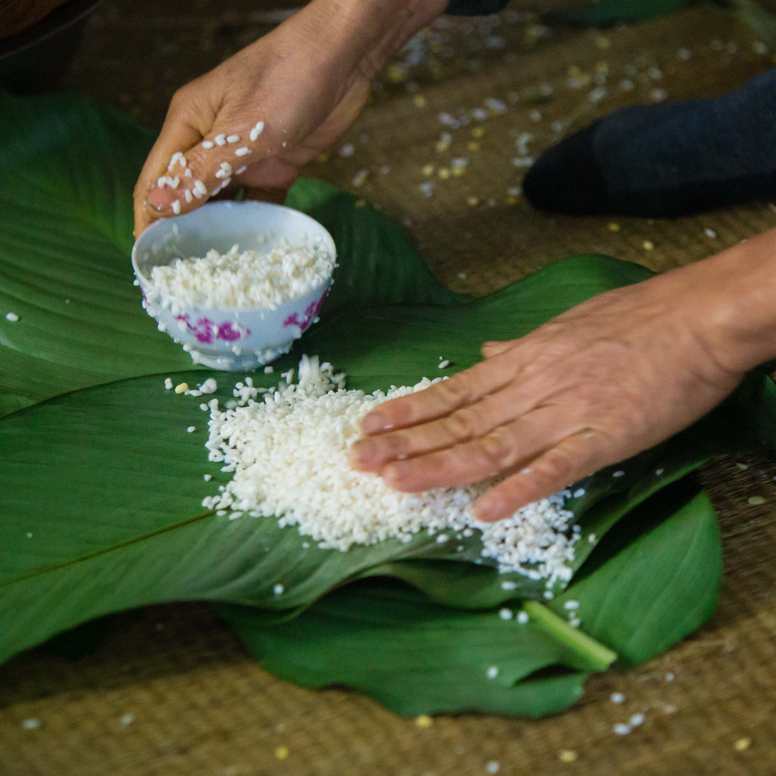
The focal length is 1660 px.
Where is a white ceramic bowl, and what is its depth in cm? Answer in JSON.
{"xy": [230, 326], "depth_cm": 79.7}
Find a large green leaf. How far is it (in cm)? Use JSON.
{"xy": [119, 516], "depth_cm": 75.2}
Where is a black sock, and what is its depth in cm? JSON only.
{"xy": [750, 130], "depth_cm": 99.2}
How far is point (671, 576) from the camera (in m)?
0.744
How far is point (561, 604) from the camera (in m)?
0.736
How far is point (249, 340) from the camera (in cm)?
80.7
